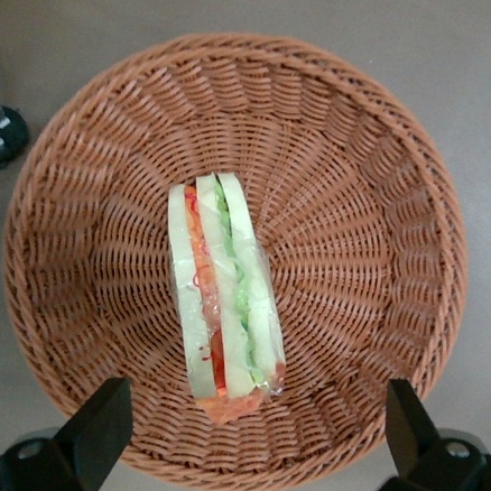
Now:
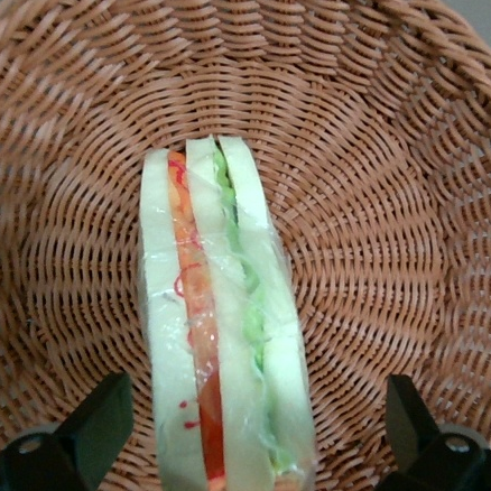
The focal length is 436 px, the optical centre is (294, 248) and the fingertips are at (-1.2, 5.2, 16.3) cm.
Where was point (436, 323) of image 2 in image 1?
[386, 294]
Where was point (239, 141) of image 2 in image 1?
[232, 176]
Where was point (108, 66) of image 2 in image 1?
[139, 128]
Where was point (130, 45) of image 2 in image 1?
[153, 113]
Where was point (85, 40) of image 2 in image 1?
[124, 115]
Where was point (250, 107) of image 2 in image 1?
[240, 147]
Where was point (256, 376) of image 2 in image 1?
[242, 331]
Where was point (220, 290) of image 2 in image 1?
[220, 282]
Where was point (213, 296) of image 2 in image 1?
[216, 285]
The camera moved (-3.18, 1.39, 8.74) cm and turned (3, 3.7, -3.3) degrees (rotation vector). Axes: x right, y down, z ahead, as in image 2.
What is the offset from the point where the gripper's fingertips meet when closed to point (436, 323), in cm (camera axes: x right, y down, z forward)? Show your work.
Same point in image 1: (386, 294)
Lens distortion: small
Without the rotation = (386, 294) rotated by (-3, -3.7, 3.3) degrees = (354, 321)
Shift in x = 354 − 436 = -82 px
Pixels from centre = 354 − 294 = 60 px
Depth = (focal length × move right − pixels from centre × move ahead) / shift = (436 × (-3.18) − 60 × 8.74) / (-82) = (-1386.48 − 524.4) / (-82) = -1910.88 / (-82) = 23.3 cm
Right of the camera = (x − centre x) × depth / focal length = (436 − 294) × 23.3 / 436 = 7.6 cm
Down from the camera = (y − centre y) × depth / focal length = (323 − 248) × 23.3 / 436 = 4.0 cm
Offset = (right, down, depth) − fingertips = (7.6, 4.0, 23.3) − (-1.2, 5.2, 16.3) = (8.8, -1.2, 7.0) cm
Between the fingers? no
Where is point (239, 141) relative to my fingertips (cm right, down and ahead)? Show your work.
Same point in image 1: (232, 176)
Lens distortion: small
Without the rotation = (232, 176) rotated by (-3, -3.7, 3.3) degrees = (207, 194)
Shift in y = 194 − 141 = 53 px
Pixels from centre = 194 − 248 = -54 px
Depth = (focal length × move down − pixels from centre × move ahead) / shift = (436 × 1.39 − (-54) × 8.74) / 53 = (606.04 − (-471.96)) / 53 = 1078 / 53 = 20.3 cm
Right of the camera = (x − centre x) × depth / focal length = (239 − 294) × 20.3 / 436 = -2.6 cm
Down from the camera = (y − centre y) × depth / focal length = (141 − 248) × 20.3 / 436 = -5.0 cm
Offset = (right, down, depth) − fingertips = (-2.6, -5.0, 20.3) − (-1.2, 5.2, 16.3) = (-1.4, -10.2, 4.0) cm
Between the fingers? no
